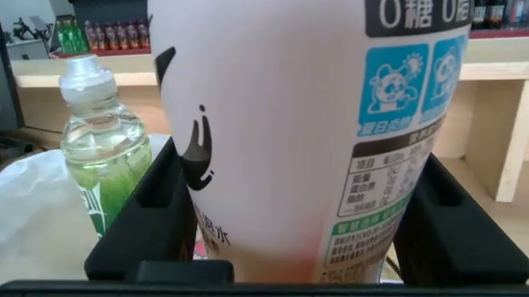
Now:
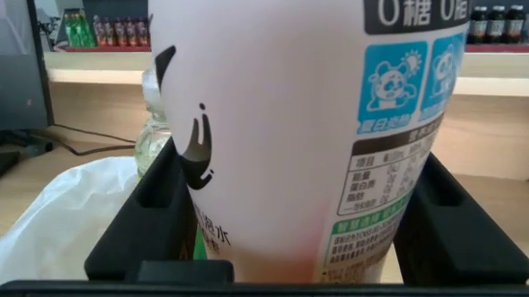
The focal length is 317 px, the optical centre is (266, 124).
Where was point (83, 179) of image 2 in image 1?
[29, 169]
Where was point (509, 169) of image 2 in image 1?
[445, 149]
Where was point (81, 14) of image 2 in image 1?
[72, 20]
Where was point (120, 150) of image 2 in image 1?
hidden
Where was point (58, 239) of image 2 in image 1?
[8, 222]
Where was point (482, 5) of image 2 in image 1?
out of view
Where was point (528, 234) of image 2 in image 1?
hidden
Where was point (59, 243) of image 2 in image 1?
[10, 225]
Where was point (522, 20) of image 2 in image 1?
[503, 5]
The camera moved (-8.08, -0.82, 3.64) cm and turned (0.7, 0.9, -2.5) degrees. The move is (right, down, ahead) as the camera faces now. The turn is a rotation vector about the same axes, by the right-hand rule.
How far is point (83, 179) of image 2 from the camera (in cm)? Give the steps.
Same point in image 1: (29, 169)
Lens distortion: small
With the camera's turn undone = (29, 169) rotated by (-0.7, -0.9, 2.5) degrees = (19, 163)
Parallax in x = 19 - 83 = -64 px
Pixels from centre = 19 - 266 = -247 px
Depth = (focal length * move right - pixels from centre * move ahead) / parallax = (317 * (-8.08) - (-247) * 3.64) / (-64) = (-2561.36 - (-899.08)) / (-64) = -1662.28 / (-64) = 26.0 cm
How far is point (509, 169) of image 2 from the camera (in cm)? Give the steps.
Same point in image 1: (445, 149)
Lens distortion: small
With the camera's turn undone = (445, 149) rotated by (-0.7, -0.9, 2.5) degrees = (437, 160)
Parallax in x = 437 - 509 = -72 px
Pixels from centre = 437 - 266 = 171 px
Depth = (focal length * move right - pixels from centre * move ahead) / parallax = (317 * (-8.08) - 171 * 3.64) / (-72) = (-2561.36 - 622.44) / (-72) = -3183.8 / (-72) = 44.2 cm
